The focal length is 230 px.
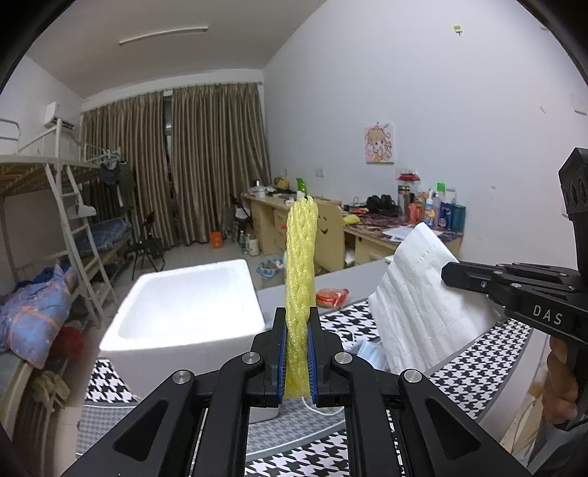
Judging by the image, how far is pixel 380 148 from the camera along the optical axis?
4.863 feet

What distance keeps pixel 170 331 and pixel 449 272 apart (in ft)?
1.229

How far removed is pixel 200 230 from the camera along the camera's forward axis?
3.524 meters

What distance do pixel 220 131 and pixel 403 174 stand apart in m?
3.122

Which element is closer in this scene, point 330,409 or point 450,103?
point 330,409

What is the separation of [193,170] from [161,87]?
1.692 metres

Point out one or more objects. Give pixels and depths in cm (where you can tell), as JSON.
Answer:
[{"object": "yellow foam net", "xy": [300, 264]}, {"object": "folded white tissue pack", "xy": [419, 293], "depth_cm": 17.5}, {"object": "white foam box", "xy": [183, 315], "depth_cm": 31.8}]

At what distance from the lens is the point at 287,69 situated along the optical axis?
2.396 metres

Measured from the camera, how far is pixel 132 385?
6.37 inches

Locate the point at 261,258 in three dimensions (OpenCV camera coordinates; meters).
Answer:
(-0.428, 0.039, 2.796)

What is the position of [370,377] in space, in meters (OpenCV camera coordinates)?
(0.026, 0.042, 0.067)

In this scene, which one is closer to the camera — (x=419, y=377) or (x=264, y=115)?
(x=419, y=377)

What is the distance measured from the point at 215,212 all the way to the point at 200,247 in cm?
66.2

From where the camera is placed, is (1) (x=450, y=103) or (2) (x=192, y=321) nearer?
(2) (x=192, y=321)

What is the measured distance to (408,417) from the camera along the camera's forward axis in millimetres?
51

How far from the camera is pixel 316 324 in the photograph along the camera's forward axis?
0.101 m

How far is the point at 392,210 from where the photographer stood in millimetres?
1374

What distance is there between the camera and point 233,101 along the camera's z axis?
10.153ft
